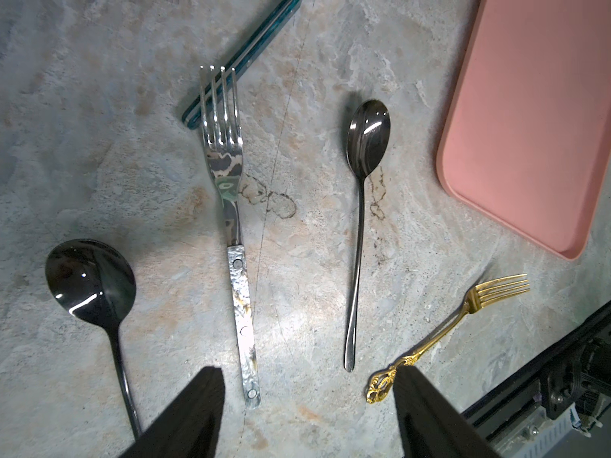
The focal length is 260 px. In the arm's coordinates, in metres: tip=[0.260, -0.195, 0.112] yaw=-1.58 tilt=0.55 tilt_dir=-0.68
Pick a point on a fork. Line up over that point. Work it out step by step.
Fork: pixel (240, 310)
Spot straight below the gripper: (260, 296)
Gap right in the image ≈ -0.016 m
Gap up in the image ≈ -0.006 m
Image right, in the arm's axes = (cos(yaw), sin(yaw)) = (cos(-1.58), sin(-1.58)) = (-0.009, -1.000)
Image up, in the arm's axes = (-sin(yaw), cos(yaw)) = (1.000, -0.009)
Move = gap right × image right + gap up × image up = -0.016 × (-0.009, -1.000) + (-0.006) × (1.000, -0.009) = (-0.006, 0.016) m
Goal = tip + move = (0.260, -0.195) + (-0.006, 0.016) = (0.254, -0.179) m
Length of the move = √((-0.006)² + 0.016²) = 0.017 m
Lined up before the move (within 0.02 m)? 0.017 < 0.02, so yes
